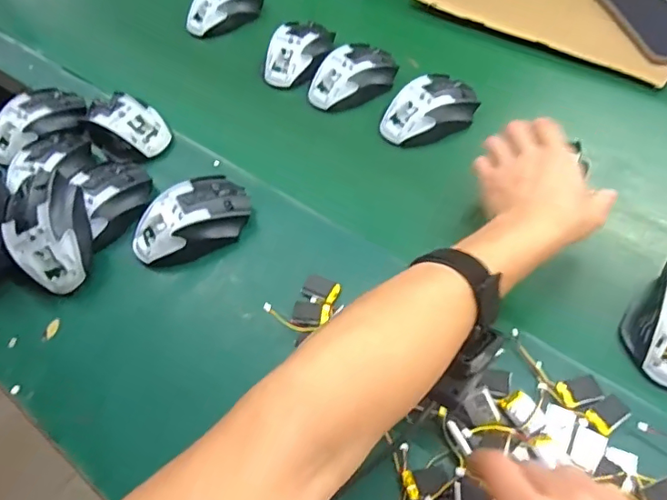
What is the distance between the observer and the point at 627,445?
1.255ft

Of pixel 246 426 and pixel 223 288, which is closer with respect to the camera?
pixel 246 426

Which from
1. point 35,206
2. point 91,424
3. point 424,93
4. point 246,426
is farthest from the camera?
point 424,93

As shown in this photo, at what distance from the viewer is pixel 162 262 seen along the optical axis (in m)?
0.492

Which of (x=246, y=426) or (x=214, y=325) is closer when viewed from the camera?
(x=246, y=426)

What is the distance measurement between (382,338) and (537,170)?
0.754 ft

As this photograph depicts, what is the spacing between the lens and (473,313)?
0.319m

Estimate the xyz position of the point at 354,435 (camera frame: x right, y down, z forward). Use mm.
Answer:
(11, 91, 255)

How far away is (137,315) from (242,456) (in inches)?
11.37

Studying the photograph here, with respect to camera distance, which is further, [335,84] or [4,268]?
[335,84]

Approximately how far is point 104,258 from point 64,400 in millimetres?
141

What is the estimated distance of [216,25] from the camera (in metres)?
0.723

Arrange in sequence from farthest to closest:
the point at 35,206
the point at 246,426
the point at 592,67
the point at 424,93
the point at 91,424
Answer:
the point at 592,67, the point at 424,93, the point at 35,206, the point at 91,424, the point at 246,426

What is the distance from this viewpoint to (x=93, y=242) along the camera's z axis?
504 millimetres

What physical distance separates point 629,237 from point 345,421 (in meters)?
0.374

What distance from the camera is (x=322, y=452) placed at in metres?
0.237

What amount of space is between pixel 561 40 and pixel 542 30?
0.027 m

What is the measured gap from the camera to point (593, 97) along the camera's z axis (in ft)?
1.962

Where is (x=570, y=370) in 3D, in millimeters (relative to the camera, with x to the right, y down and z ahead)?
(190, 97, 415)

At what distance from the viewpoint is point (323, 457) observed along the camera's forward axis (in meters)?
0.238

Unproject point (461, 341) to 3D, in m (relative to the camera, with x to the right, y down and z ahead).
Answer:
(0.079, 0.056, 0.318)

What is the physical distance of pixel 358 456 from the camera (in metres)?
0.266

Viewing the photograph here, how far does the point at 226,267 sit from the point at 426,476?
256 mm
